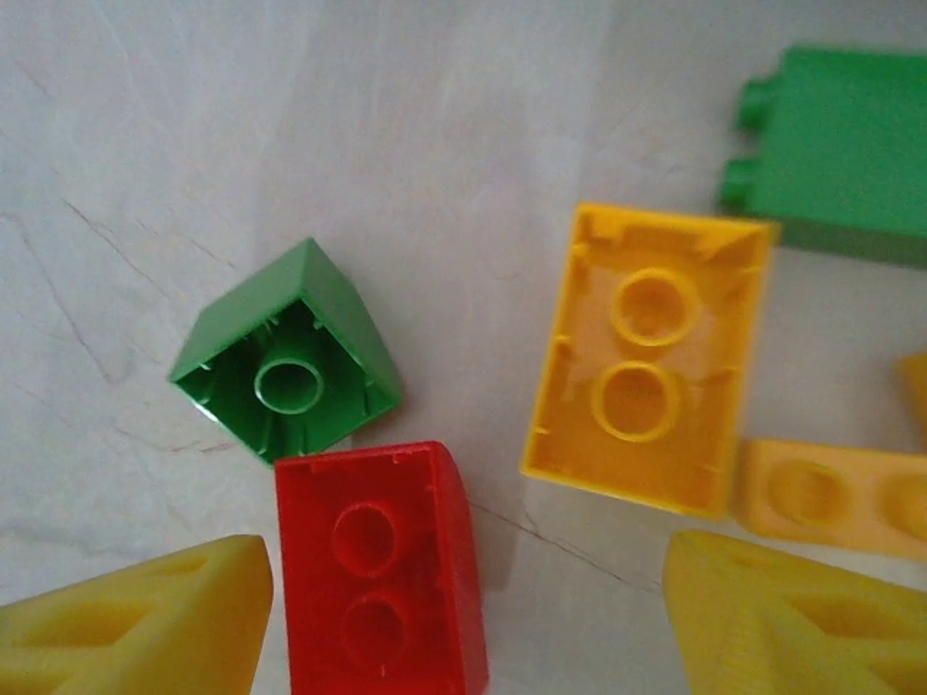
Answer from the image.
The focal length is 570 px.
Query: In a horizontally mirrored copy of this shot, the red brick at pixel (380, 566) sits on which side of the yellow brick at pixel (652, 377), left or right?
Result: Right.
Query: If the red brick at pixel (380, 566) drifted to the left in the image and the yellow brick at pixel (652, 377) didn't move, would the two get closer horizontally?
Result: No.
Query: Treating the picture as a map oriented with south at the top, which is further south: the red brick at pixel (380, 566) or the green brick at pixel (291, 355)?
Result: The green brick.
